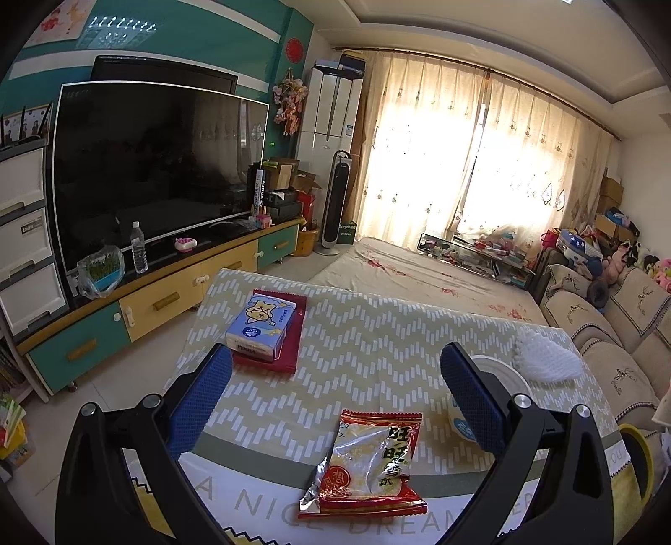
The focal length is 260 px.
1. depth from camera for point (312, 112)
6.6 ft
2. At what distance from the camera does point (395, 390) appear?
0.8 ft
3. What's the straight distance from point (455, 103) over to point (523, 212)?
4.3 ft
